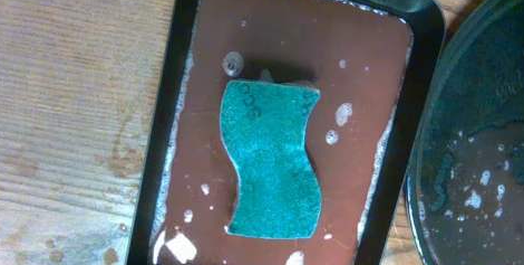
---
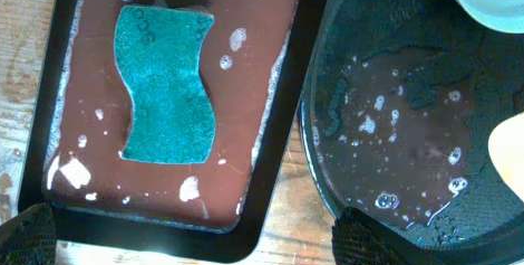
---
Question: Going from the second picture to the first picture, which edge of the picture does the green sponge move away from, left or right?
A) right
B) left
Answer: B) left

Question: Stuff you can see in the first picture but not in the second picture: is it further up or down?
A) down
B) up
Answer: B) up

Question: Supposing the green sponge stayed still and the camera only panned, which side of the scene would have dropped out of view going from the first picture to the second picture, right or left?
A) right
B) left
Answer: B) left

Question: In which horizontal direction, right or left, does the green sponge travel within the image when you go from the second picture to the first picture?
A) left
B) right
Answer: B) right

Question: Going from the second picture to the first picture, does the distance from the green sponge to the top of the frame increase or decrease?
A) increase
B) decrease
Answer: A) increase

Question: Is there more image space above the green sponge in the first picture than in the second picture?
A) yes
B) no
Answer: A) yes

